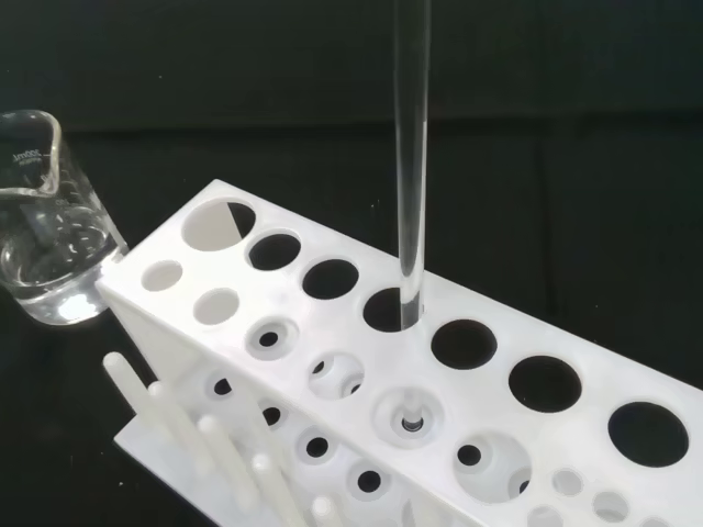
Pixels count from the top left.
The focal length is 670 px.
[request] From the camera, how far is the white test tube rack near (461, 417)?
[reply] roughly 20.3 centimeters
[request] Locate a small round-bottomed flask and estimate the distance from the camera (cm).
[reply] This image doesn't seem to have a small round-bottomed flask in it.
